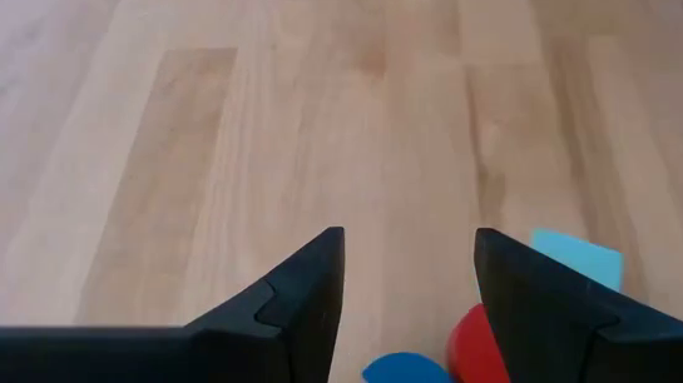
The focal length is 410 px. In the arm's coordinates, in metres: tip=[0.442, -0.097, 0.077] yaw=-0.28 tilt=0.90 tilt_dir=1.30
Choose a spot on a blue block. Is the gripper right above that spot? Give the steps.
Blue block: pixel (405, 377)
Going straight down, the gripper lands at: (398, 319)
Error right in the image ≈ 0.000 m
Error up in the image ≈ -0.026 m
Image right, in the arm's axes = (cos(yaw), sin(yaw)) = (cos(-0.28), sin(-0.28)) = (0.961, -0.276)
Image up, in the arm's axes = (-sin(yaw), cos(yaw)) = (0.276, 0.961)
Move = error right · image right + error up · image up = 0.000 · (0.961, -0.276) + (-0.026) · (0.276, 0.961) = (-0.007, -0.025) m
New position = tip + move = (0.442, -0.097) + (-0.007, -0.025) = (0.435, -0.122) m
Length of the move = √((-0.007)² + (-0.025)²) = 0.026 m
Lined up (within 0.02 m)? 0.026 ≥ 0.02, so no
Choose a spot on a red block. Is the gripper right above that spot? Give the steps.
Red block: pixel (480, 352)
Going straight down, the gripper lands at: (398, 319)
Error right in the image ≈ 0.026 m
Error up in the image ≈ -0.018 m
Image right, in the arm's axes = (cos(yaw), sin(yaw)) = (cos(-0.28), sin(-0.28)) = (0.961, -0.276)
Image up, in the arm's axes = (-sin(yaw), cos(yaw)) = (0.276, 0.961)
Move = error right · image right + error up · image up = 0.026 · (0.961, -0.276) + (-0.018) · (0.276, 0.961) = (0.020, -0.024) m
New position = tip + move = (0.442, -0.097) + (0.020, -0.024) = (0.462, -0.121) m
Length of the move = √(0.020² + (-0.024)²) = 0.031 m
Lined up (within 0.02 m)? 0.031 ≥ 0.02, so no
